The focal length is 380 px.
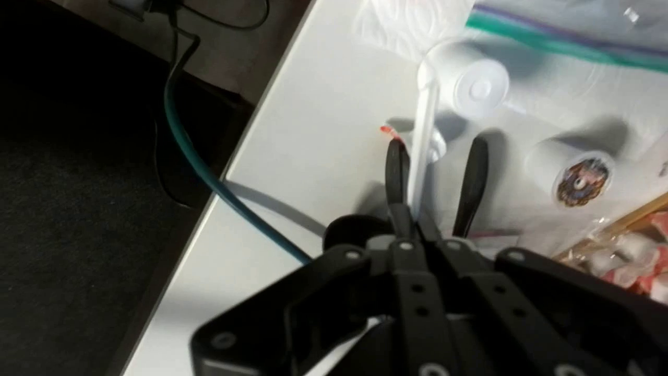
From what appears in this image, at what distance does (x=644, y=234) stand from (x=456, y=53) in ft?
0.871

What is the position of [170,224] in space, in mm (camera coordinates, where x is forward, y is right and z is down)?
(1226, -533, 112)

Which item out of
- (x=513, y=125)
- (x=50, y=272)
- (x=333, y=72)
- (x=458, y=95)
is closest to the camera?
(x=458, y=95)

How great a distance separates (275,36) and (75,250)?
0.934m

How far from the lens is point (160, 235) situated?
1.238 meters

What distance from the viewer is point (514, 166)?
0.313 m

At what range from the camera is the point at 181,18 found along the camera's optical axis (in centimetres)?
98.7

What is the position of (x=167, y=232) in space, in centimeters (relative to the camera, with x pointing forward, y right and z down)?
(123.8, -54.8, 14.0)

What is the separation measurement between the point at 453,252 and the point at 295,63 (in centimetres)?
17.6

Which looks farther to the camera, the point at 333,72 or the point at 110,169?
the point at 110,169

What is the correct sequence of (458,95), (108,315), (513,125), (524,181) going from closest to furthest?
(458,95) → (513,125) → (524,181) → (108,315)

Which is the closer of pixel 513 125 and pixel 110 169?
pixel 513 125

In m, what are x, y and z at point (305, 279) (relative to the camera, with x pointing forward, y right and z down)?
(0.107, -0.009, 0.025)

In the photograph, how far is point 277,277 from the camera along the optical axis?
332mm

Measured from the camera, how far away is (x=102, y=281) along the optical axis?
4.273 feet

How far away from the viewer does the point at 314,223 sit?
309 millimetres

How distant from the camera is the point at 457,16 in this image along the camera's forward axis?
0.826 feet

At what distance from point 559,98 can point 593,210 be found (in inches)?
4.85

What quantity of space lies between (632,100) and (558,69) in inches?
2.98

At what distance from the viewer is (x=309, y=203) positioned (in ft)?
0.984

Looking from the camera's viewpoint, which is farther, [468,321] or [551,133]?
[551,133]

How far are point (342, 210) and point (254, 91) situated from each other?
877 millimetres

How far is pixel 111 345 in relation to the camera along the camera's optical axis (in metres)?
1.429
